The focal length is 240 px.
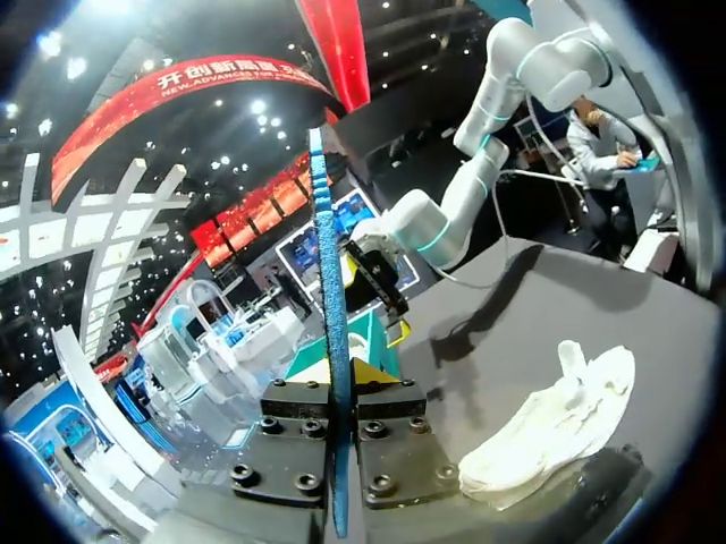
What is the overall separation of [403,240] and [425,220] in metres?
0.057

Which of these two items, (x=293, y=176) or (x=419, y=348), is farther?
(x=293, y=176)

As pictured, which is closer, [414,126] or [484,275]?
[484,275]

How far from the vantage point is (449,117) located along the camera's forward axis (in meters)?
2.015

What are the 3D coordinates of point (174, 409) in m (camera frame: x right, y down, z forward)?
(-4.600, 3.509, 3.996)

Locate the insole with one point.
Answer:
(330, 285)

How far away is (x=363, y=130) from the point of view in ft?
6.850

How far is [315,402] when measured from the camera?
0.073m

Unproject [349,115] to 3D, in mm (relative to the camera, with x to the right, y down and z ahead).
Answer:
(-57, -1574, 2047)

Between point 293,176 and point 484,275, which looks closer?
point 484,275

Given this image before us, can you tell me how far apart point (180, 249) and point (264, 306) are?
3161 millimetres

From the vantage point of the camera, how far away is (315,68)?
3.461 metres

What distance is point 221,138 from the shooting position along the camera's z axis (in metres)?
3.889

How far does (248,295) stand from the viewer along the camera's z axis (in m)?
5.967

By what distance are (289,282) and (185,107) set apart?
4883 mm

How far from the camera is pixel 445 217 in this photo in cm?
43.5

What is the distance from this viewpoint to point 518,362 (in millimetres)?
356

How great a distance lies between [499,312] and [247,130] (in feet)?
17.837
